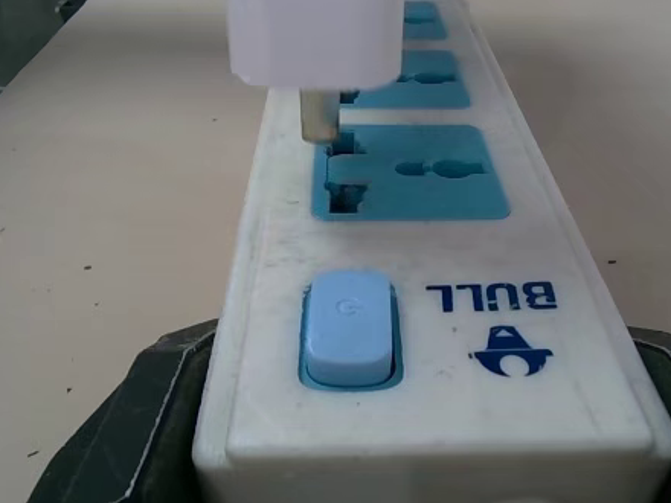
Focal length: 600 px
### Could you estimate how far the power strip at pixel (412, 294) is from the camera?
around 3.0 in

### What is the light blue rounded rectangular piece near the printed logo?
It's a switch button.

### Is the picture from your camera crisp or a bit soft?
It's a bit soft, with fine details slightly blurred.

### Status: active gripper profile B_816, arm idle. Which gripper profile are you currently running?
The active gripper profile is B_816.

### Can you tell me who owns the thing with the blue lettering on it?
No, I can't tell who owns it from a photo.

